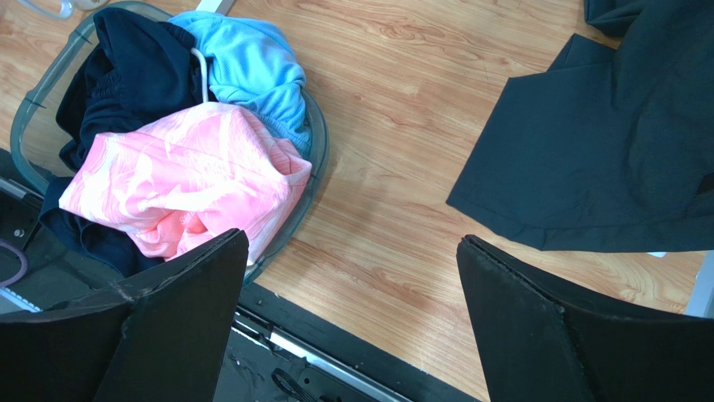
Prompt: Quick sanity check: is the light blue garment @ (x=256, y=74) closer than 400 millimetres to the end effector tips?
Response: Yep.

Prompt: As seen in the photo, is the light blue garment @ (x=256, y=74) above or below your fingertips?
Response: Above.

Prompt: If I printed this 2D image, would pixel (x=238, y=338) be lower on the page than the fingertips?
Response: Yep.

